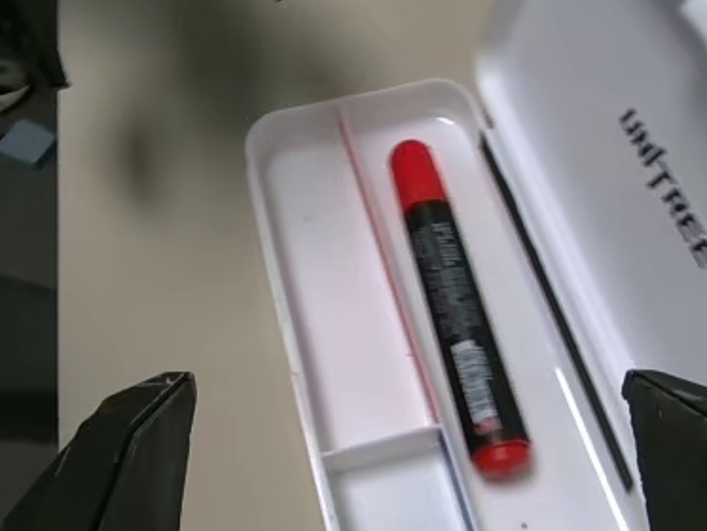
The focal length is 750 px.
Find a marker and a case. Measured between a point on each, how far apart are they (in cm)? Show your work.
Marker: at (491, 423), depth ≈ 21.0 cm
Case: at (660, 215), depth ≈ 19.7 cm
Offset in the image plane ≈ 7.0 cm
Depth offset = 21.0 - 19.7 = 1.3 cm
Distance = √(offset in the image plane² + depth offset²) = √(7.0² + 1.3²) = 7.1 cm
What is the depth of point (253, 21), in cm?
31.6
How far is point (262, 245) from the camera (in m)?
0.261
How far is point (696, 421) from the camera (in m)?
0.099
